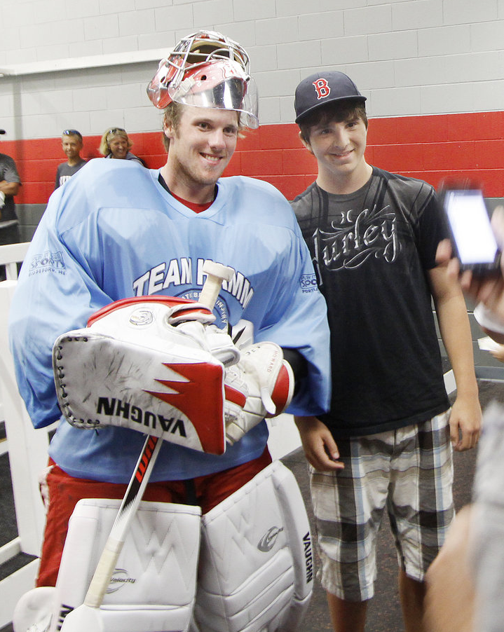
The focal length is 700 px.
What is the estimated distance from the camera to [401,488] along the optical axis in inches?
68.1

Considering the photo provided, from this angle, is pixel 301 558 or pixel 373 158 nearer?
pixel 301 558

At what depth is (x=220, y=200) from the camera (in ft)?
4.68

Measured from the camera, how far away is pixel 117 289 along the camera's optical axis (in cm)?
129

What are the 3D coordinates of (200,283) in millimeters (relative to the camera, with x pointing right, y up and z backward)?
(-98, 62, -1336)

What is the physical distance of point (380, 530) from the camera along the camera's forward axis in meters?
2.76

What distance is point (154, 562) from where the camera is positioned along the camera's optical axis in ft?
3.93

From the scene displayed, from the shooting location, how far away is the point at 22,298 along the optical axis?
48.7 inches

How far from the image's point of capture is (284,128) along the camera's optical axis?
500cm

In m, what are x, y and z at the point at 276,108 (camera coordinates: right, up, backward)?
(0.18, 1.49, -5.02)

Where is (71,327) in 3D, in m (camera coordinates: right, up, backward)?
(-0.30, -0.02, -1.17)

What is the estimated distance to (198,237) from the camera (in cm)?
135

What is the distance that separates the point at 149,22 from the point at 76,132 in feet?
3.57

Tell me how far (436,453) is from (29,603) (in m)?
0.99

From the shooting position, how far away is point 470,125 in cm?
447

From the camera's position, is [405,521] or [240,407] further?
[405,521]

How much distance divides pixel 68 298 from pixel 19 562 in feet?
5.66

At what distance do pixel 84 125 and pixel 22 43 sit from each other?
3.29 ft

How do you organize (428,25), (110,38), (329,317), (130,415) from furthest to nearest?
(110,38), (428,25), (329,317), (130,415)

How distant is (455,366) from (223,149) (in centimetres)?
82

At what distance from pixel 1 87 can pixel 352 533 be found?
19.3 ft

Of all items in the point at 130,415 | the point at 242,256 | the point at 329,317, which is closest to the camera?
the point at 130,415

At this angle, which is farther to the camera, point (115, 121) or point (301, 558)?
point (115, 121)
